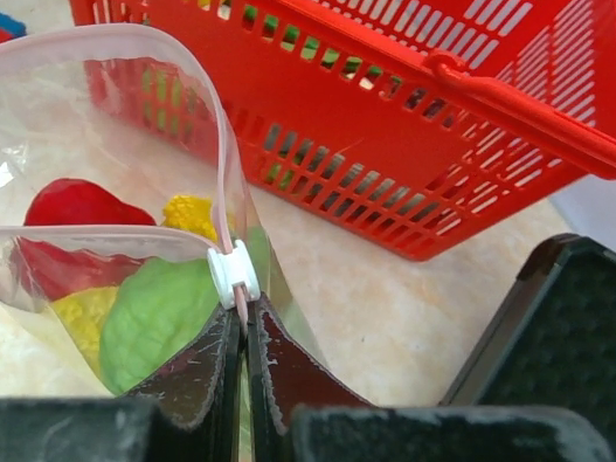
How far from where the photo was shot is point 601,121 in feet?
1.282

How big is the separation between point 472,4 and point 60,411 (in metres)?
0.641

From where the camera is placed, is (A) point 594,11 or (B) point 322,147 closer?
(B) point 322,147

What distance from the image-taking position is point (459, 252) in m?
0.578

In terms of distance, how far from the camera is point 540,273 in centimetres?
38.1

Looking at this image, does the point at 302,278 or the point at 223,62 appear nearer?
the point at 223,62

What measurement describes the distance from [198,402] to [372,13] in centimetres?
62.5

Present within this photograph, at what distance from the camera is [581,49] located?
0.473 metres

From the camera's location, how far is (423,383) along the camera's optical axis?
481mm

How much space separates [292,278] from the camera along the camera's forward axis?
19.19 inches

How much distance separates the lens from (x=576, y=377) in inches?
15.71

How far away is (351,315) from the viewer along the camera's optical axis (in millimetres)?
489

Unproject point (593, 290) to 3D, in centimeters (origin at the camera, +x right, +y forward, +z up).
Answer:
(20.8, 39.0, -4.4)

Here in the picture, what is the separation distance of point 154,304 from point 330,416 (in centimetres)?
15.9

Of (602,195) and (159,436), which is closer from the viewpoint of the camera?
(159,436)

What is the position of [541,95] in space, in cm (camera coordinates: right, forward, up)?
(21.8, 49.7, 12.8)

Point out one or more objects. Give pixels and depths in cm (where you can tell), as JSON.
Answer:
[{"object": "pink zipper", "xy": [43, 41]}, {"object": "white slider", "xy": [235, 274], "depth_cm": 12.5}, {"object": "green round fruit", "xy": [154, 312], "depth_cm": 18.0}]

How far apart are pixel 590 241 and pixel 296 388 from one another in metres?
0.351
